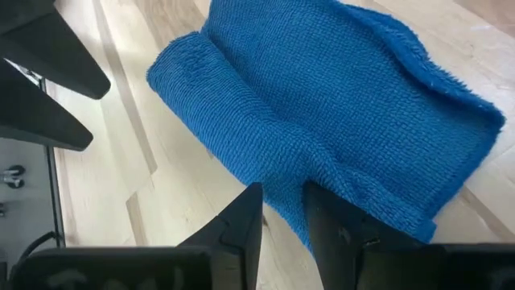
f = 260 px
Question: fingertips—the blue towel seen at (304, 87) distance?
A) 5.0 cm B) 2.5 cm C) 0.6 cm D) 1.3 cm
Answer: A) 5.0 cm

